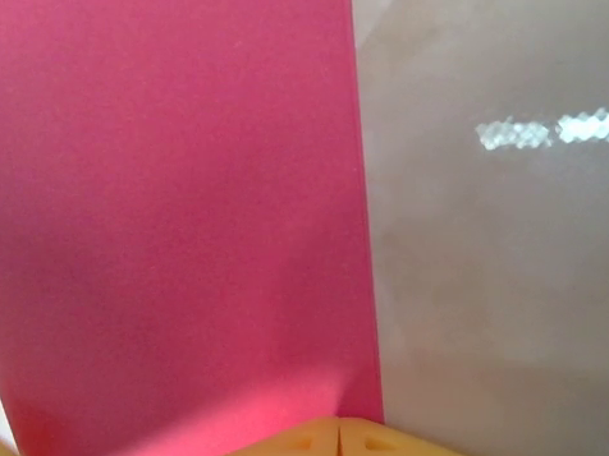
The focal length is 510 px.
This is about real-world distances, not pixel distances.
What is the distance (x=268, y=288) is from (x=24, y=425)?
0.077 m

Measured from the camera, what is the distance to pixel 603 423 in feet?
0.198

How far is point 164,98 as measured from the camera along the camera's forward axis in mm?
88

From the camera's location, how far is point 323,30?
75mm

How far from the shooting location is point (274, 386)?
9.3cm

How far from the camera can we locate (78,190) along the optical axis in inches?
3.91

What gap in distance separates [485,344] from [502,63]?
0.038m

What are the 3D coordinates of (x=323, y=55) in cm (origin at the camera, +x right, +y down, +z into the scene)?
(0.3, -2.5, 7.6)

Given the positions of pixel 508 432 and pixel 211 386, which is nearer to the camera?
pixel 508 432

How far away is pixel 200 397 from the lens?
10.0 centimetres

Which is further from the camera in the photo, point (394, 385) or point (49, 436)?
point (49, 436)

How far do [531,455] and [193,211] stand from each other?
0.067 meters

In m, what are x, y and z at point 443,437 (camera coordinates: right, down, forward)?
(0.022, 0.033, 0.077)

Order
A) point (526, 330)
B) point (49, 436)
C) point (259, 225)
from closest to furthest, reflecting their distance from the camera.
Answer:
point (526, 330), point (259, 225), point (49, 436)

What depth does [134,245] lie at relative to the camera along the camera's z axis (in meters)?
0.097

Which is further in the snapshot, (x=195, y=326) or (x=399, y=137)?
(x=195, y=326)

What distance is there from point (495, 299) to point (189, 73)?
0.060 meters

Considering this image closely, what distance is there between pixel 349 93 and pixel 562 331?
4.4cm

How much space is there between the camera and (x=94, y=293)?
4.09 inches

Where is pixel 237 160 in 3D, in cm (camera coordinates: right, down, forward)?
(-1.1, -1.1, 8.5)

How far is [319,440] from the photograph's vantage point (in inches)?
3.06

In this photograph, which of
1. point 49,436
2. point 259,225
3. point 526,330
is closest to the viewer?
point 526,330
